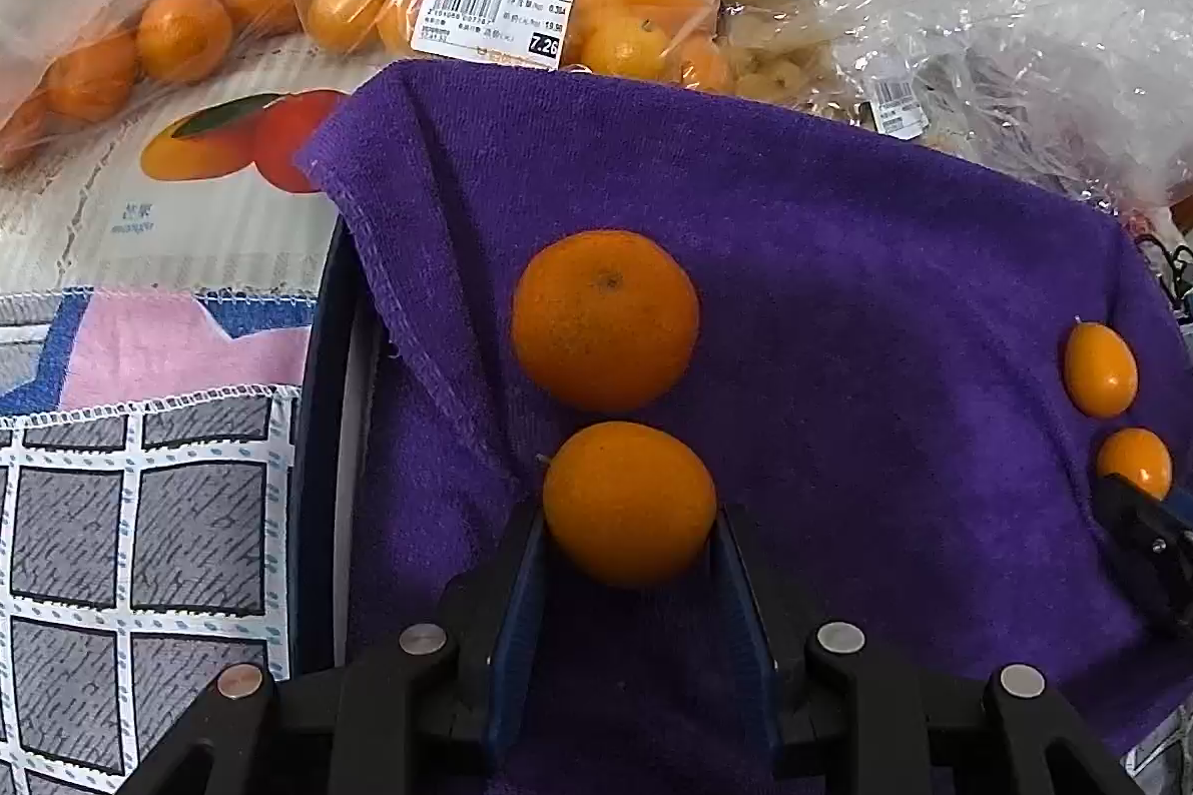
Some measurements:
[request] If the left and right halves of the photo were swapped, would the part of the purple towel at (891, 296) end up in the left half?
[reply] yes
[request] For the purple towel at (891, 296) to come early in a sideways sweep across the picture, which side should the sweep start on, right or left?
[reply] right
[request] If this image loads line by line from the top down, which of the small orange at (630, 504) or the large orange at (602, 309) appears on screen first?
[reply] the large orange
